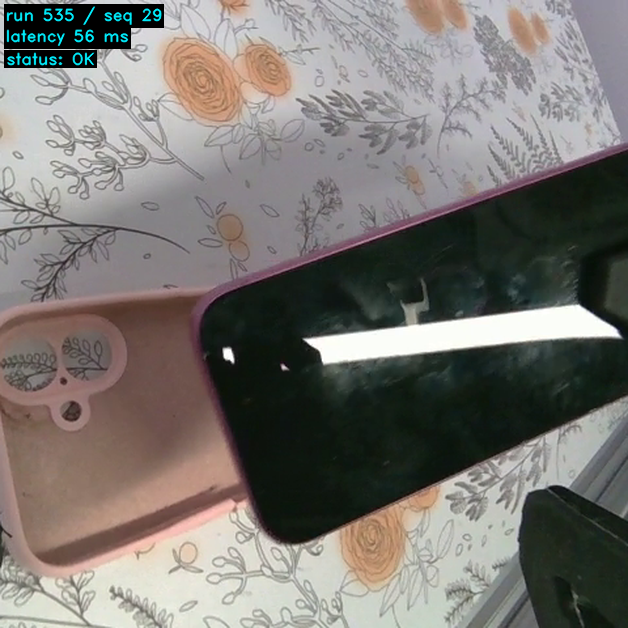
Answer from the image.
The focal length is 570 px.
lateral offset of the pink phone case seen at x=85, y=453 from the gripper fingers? Left 2.1 inches.
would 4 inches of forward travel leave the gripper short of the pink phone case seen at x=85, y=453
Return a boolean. False
